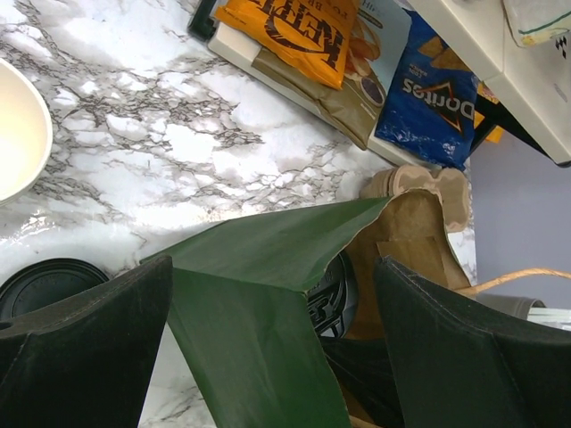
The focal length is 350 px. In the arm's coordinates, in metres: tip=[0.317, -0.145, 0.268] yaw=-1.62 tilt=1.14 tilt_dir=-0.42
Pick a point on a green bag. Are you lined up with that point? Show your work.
Green bag: pixel (278, 267)
Spot straight below the gripper: (127, 264)
Gap right in the picture ≈ 0.013 m
Gap up in the picture ≈ -0.002 m
Picture right, in the arm's axes = (cos(yaw), sin(yaw)) = (cos(-1.62), sin(-1.62)) = (-0.049, -0.999)
Picture up, in the arm's axes = (-sin(yaw), cos(yaw)) = (0.999, -0.049)
Move = gap right × picture right + gap up × picture up = 0.013 × (-0.049, -0.999) + (-0.002) × (0.999, -0.049) = (-0.003, -0.013) m
New position = tip + move = (0.317, -0.145) + (-0.003, -0.013) = (0.314, -0.158) m
Length of the move = √((-0.003)² + (-0.013)²) = 0.013 m
Lined up (within 0.02 m)? 0.013 < 0.02, so yes
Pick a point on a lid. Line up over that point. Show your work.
Lid: pixel (50, 281)
Spot straight below the gripper: (127, 264)
Gap right in the picture ≈ -0.066 m
Gap up in the picture ≈ -0.014 m
Picture right, in the arm's axes = (cos(yaw), sin(yaw)) = (cos(-1.62), sin(-1.62)) = (-0.049, -0.999)
Picture up, in the arm's axes = (-sin(yaw), cos(yaw)) = (0.999, -0.049)
Move = gap right × picture right + gap up × picture up = -0.066 × (-0.049, -0.999) + (-0.014) × (0.999, -0.049) = (-0.011, 0.067) m
New position = tip + move = (0.317, -0.145) + (-0.011, 0.067) = (0.306, -0.078) m
Length of the move = √((-0.011)² + 0.067²) = 0.068 m
Lined up before the move (within 0.02 m)? 0.068 ≥ 0.02, so no
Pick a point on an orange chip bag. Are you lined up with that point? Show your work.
Orange chip bag: pixel (306, 31)
Spot straight below the gripper: (127, 264)
Gap right in the picture ≈ 0.161 m
Gap up in the picture ≈ 0.271 m
Picture right, in the arm's axes = (cos(yaw), sin(yaw)) = (cos(-1.62), sin(-1.62)) = (-0.049, -0.999)
Picture up, in the arm's axes = (-sin(yaw), cos(yaw)) = (0.999, -0.049)
Move = gap right × picture right + gap up × picture up = 0.161 × (-0.049, -0.999) + 0.271 × (0.999, -0.049) = (0.263, -0.174) m
New position = tip + move = (0.317, -0.145) + (0.263, -0.174) = (0.580, -0.319) m
Length of the move = √(0.263² + (-0.174)²) = 0.315 m
Lined up (within 0.02 m)? 0.315 ≥ 0.02, so no
